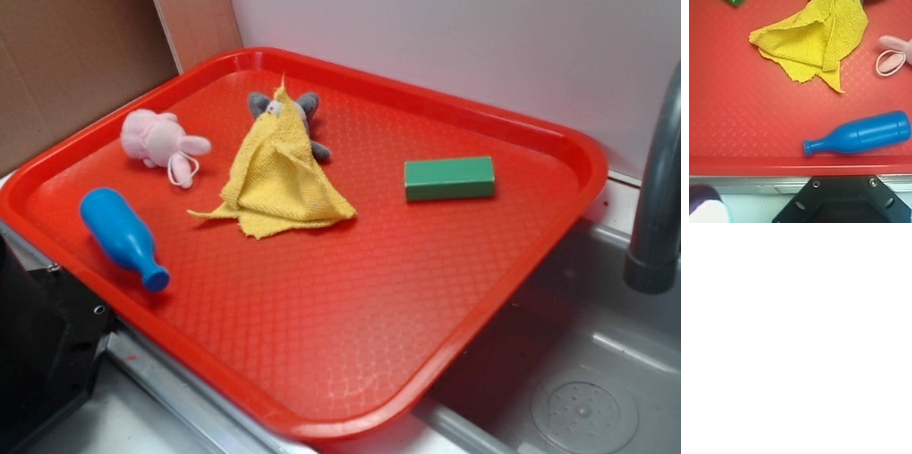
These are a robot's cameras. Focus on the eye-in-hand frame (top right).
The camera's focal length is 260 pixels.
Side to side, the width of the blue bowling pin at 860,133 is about 0.03 m.
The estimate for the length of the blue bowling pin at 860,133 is 0.11 m.
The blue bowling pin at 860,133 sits 0.26 m from the camera.
